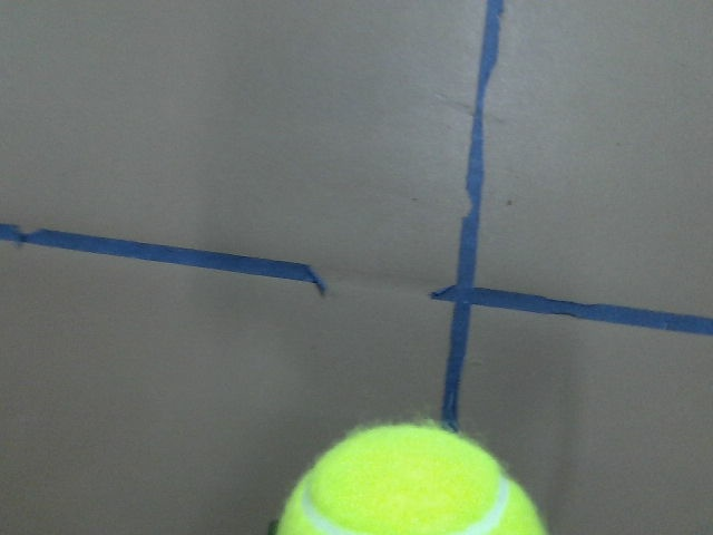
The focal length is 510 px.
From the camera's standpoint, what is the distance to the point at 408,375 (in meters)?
0.29

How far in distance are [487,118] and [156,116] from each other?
0.20 meters

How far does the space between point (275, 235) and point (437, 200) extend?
0.322ft

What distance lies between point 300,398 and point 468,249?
129mm

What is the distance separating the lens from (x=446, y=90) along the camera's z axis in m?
0.32

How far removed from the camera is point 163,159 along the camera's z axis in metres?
0.32

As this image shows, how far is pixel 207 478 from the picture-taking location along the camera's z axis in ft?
0.95

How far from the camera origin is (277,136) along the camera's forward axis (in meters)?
0.32

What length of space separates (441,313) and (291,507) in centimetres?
16.9

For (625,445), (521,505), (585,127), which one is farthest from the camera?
(585,127)

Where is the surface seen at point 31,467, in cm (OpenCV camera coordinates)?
(-18.7, 11.6, 29.5)

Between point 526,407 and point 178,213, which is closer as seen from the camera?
point 526,407

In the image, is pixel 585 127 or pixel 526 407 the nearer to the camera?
pixel 526 407

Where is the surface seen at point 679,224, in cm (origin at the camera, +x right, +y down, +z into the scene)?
(18.5, -2.4, 29.7)

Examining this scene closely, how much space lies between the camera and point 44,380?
0.30m

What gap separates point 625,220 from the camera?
299 mm

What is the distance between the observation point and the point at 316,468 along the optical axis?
0.501 feet

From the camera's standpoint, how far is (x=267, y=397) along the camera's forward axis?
294 millimetres

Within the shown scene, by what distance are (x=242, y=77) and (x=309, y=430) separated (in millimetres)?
218

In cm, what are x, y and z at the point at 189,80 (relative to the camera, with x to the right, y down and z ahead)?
(-10.6, -11.6, 32.4)

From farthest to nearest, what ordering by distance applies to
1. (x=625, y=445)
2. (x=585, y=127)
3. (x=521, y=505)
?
(x=585, y=127) > (x=625, y=445) > (x=521, y=505)

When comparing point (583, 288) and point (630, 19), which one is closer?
point (583, 288)
